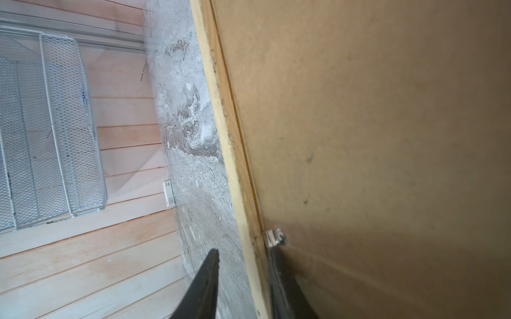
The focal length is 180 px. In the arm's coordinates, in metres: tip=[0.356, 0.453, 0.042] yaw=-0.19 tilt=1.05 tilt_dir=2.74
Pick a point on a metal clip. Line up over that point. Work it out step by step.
Metal clip: at (274, 236)
Where the gripper would land: (257, 250)
Offset right in the image ≈ 0.004 m
Offset up in the image ≈ 0.009 m
Image right, in the arm's axes = (cos(yaw), sin(yaw)) = (cos(-0.19), sin(-0.19)) = (0.982, -0.189)
Image up, in the arm's axes = (-sin(yaw), cos(yaw)) = (0.189, 0.982)
Move = offset right * image right + offset up * image up = 0.004 * (0.982, -0.189) + 0.009 * (0.189, 0.982) = (0.006, 0.008) m
Target = tip + move = (0.356, 0.453) + (0.006, 0.008) = (0.362, 0.461) m
Distance to move = sqrt(0.006^2 + 0.008^2) = 0.010 m
Lined up before the move (within 0.02 m)? 0.010 < 0.02, so yes
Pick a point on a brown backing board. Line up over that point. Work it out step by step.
Brown backing board: at (364, 94)
Where the gripper would land: (257, 250)
Offset right in the image ≈ 0.037 m
Offset up in the image ≈ 0.077 m
Image right, in the arm's axes = (cos(yaw), sin(yaw)) = (cos(-0.19), sin(-0.19)) = (0.982, -0.189)
Image up, in the arm's axes = (-sin(yaw), cos(yaw)) = (0.189, 0.982)
Move = offset right * image right + offset up * image up = 0.037 * (0.982, -0.189) + 0.077 * (0.189, 0.982) = (0.051, 0.069) m
Target = tip + move = (0.356, 0.453) + (0.051, 0.069) = (0.407, 0.522) m
Distance to move = sqrt(0.051^2 + 0.069^2) = 0.086 m
Lined up before the move (within 0.02 m)? 0.086 >= 0.02, so no
